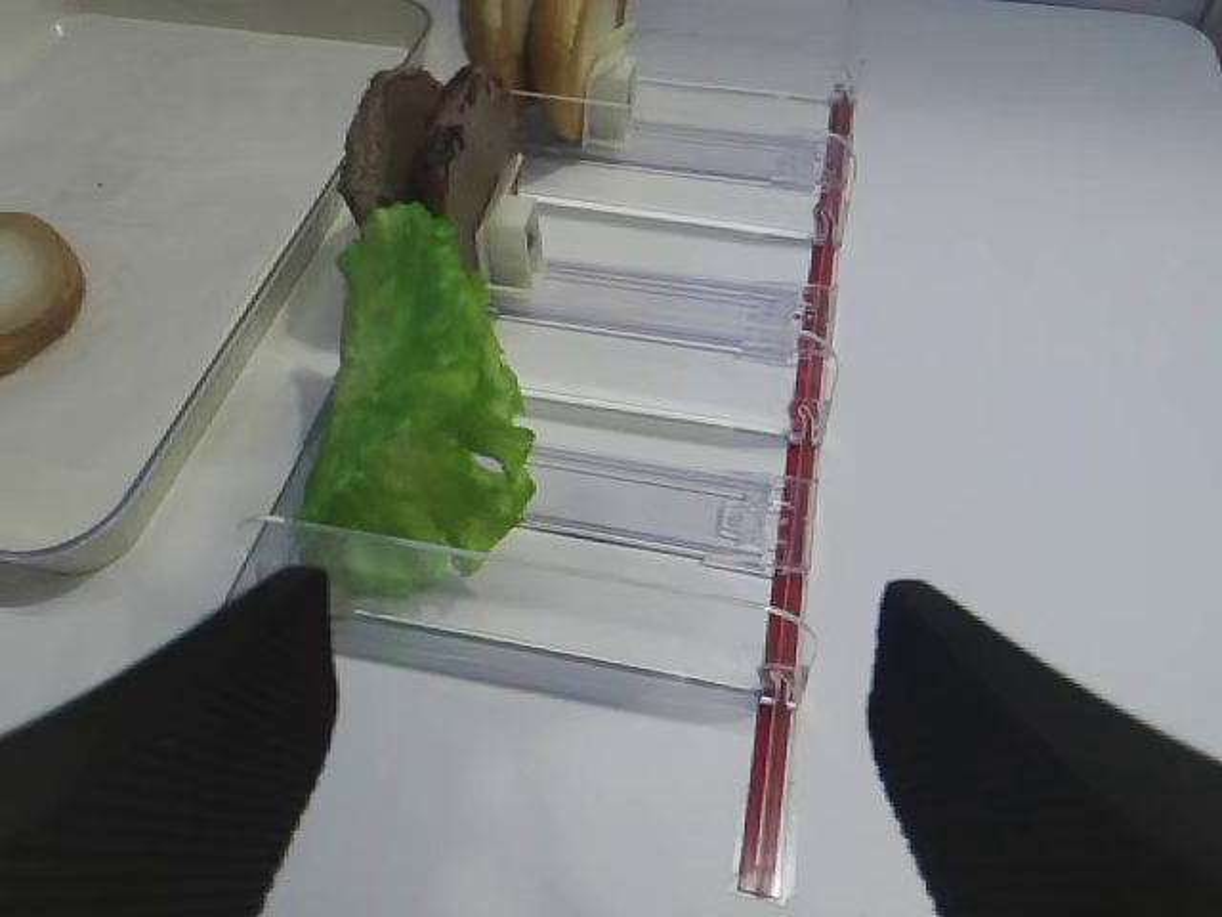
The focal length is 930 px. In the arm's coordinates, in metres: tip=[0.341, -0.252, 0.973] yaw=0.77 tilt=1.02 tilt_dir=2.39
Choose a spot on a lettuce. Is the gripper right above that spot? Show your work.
Lettuce: at (421, 392)
Where the gripper would land: (657, 895)
Error right in the image ≈ -0.065 m
Error up in the image ≈ 0.123 m
Image right, in the arm's axes = (cos(yaw), sin(yaw)) = (cos(0.77), sin(0.77)) = (0.718, 0.696)
Image up, in the arm's axes = (-sin(yaw), cos(yaw)) = (-0.696, 0.718)
Move = error right · image right + error up · image up = -0.065 · (0.718, 0.696) + 0.123 · (-0.696, 0.718) = (-0.132, 0.043) m
New position = tip + move = (0.341, -0.252) + (-0.132, 0.043) = (0.209, -0.209) m
Distance to move = √((-0.132)² + 0.043²) = 0.139 m
Lined up (within 0.02 m)? 0.139 ≥ 0.02, so no
